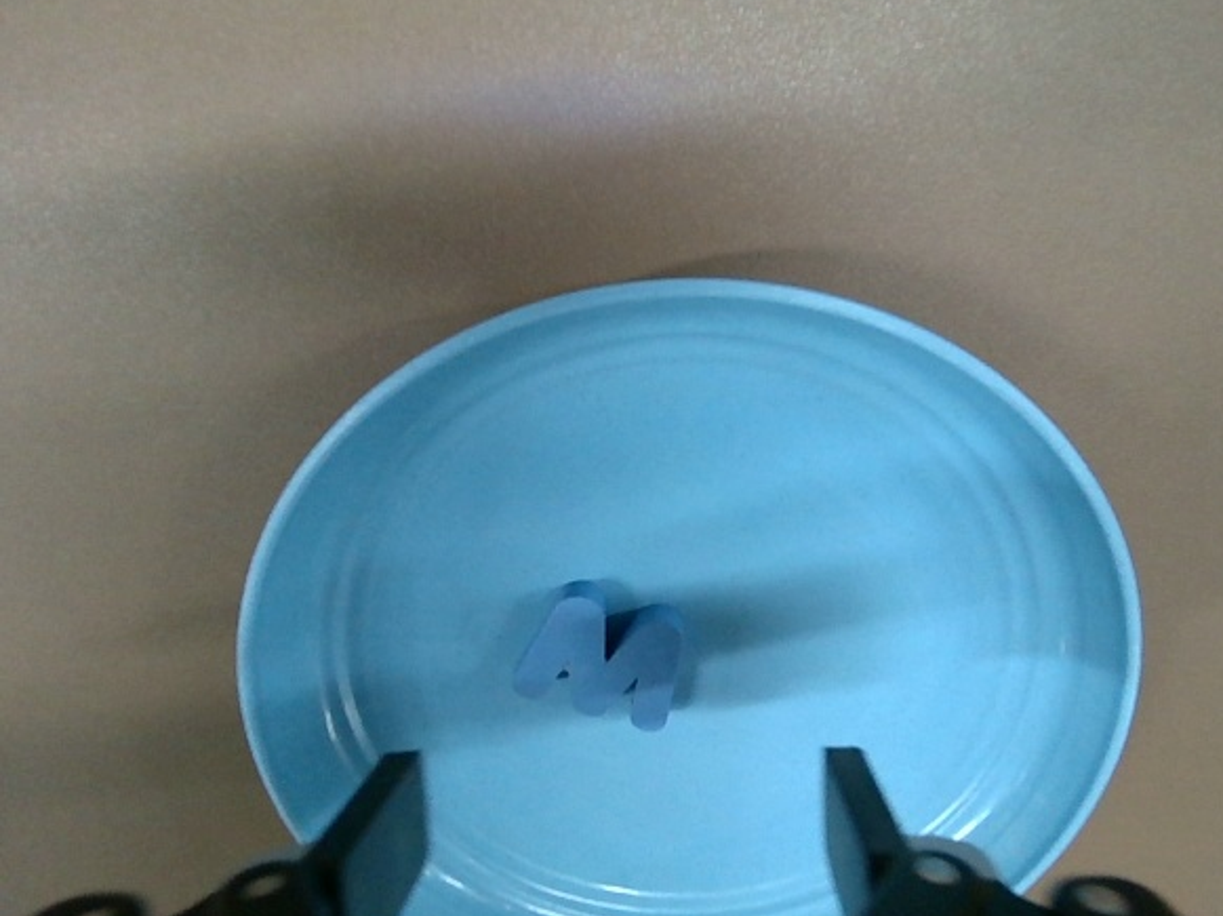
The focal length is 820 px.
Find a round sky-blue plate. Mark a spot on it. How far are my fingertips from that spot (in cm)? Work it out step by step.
Where the fingertips would meet: pixel (624, 771), depth ~ 16.4 cm
Round sky-blue plate: pixel (695, 472), depth ~ 17.7 cm
Ahead = object depth - fingertip depth = 17.7 - 16.4 = 1.3 cm
Right of the fingertips ~ 1.5 cm
Down from the fingertips ~ -6.0 cm
Straight-line distance = sqrt(ahead**2 + right**2 + down**2) = sqrt(1.3**2 + 1.5**2 + (-6.0)**2) = 6.3 cm
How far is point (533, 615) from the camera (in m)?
0.190
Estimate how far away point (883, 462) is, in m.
0.175
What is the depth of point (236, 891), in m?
0.106
